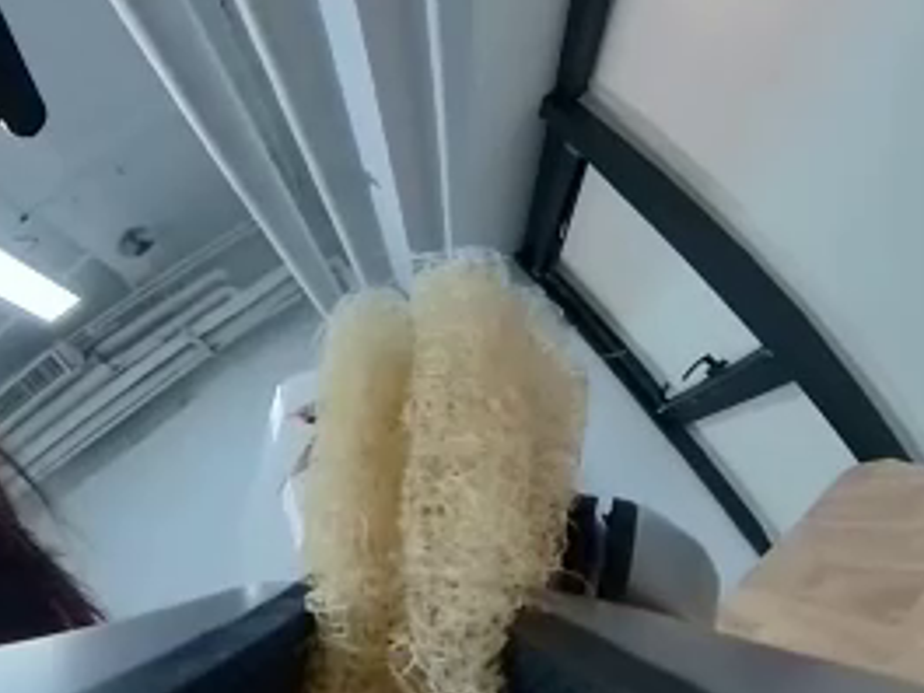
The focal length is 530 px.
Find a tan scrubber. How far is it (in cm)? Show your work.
Location: (446, 442)
Endpoints: (305, 496), (562, 528)
Size in pixels = √((562 - 305)² + (528 - 496)²) = 259 px
Physical size ≈ 5.1 cm
Depth = focal length · physical size / size in pixels = 530 · 5.1 / 259 = 10.4 cm
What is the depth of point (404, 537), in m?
0.095
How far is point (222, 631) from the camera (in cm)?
7.7
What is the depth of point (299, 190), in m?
1.470
